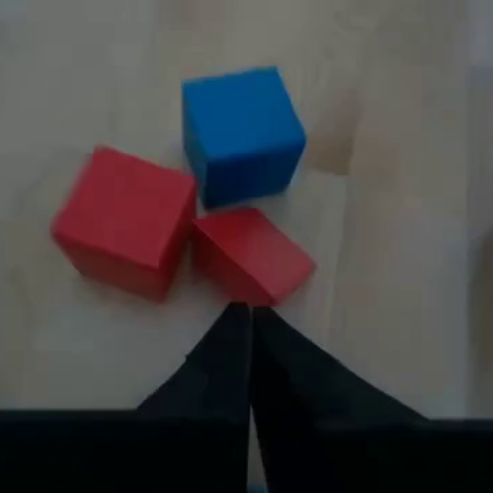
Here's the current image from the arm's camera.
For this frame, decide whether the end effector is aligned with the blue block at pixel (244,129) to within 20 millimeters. No
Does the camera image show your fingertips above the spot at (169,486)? Yes.
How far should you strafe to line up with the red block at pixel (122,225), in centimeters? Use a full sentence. Relative to the jaws, the side-to-side position of the red block at pixel (122,225) is 3.2 centimeters to the left.
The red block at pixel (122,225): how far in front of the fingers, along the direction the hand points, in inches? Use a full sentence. Counting only the direction the gripper points, the red block at pixel (122,225) is ahead of the jaw tips by 0.4 inches.
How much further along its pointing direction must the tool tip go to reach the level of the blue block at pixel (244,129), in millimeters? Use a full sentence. The blue block at pixel (244,129) lies ahead of the gripper tips, along the gripper axis, by 33 millimeters.
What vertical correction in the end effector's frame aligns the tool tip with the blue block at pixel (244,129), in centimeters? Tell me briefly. Go 4.3 centimeters up.
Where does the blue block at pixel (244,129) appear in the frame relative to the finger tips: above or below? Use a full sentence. In the frame, the blue block at pixel (244,129) is above the finger tips.
